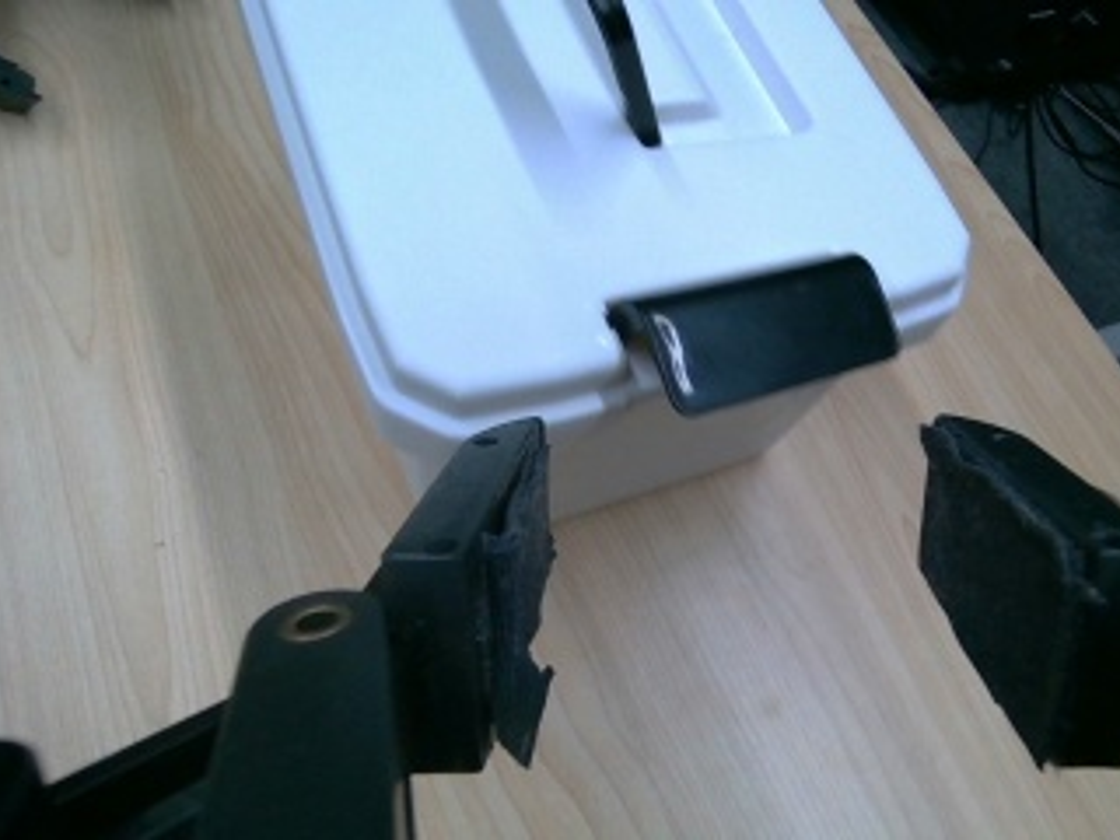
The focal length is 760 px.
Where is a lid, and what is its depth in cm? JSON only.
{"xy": [505, 218], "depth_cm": 18.3}
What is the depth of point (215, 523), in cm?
27.2
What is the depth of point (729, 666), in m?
0.296
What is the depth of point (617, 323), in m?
0.179
